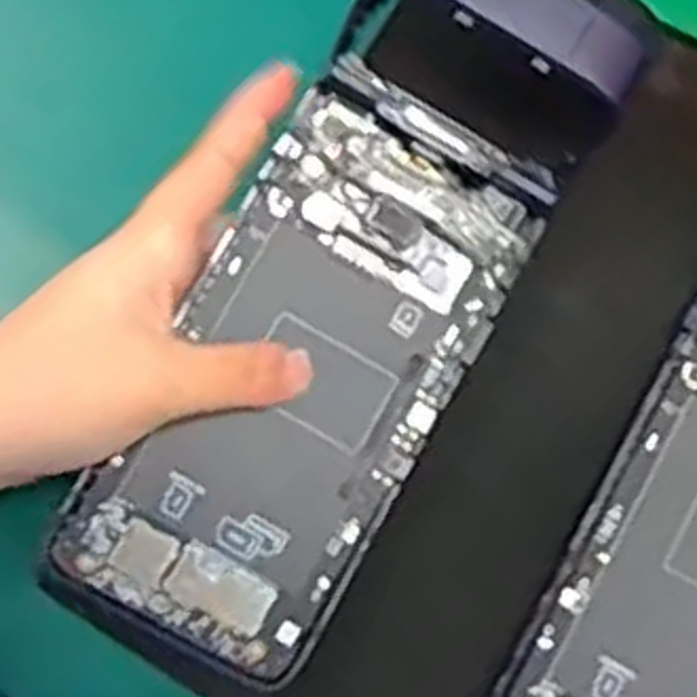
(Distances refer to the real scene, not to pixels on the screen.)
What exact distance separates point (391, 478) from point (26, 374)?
0.106 meters

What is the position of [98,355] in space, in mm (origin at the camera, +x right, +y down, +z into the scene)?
(-66, 2, 361)

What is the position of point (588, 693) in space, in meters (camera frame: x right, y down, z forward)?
(0.066, 0.094, 0.371)

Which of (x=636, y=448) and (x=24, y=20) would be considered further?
(x=24, y=20)

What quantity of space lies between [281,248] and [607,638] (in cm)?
14.3

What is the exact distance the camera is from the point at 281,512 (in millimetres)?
387

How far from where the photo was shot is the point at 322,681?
1.278 ft

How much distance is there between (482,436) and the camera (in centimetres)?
39.9

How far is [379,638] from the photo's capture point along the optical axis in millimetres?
393

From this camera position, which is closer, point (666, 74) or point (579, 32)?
point (579, 32)

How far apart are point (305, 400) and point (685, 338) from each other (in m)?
0.112

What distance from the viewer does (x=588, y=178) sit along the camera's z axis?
407 millimetres

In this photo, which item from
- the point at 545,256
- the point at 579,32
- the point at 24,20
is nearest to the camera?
the point at 579,32

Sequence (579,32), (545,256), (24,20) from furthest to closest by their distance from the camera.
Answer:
(24,20)
(545,256)
(579,32)

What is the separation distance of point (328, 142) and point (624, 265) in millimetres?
98

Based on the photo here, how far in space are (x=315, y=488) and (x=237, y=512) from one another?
23 millimetres

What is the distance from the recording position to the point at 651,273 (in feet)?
1.349

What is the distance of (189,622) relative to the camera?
0.382 metres

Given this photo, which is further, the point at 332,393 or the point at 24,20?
the point at 24,20

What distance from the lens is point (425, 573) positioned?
396 mm

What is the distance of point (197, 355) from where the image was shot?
0.369m

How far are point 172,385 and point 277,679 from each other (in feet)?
0.294

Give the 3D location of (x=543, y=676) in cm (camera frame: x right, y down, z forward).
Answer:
(5.4, 9.0, 37.5)
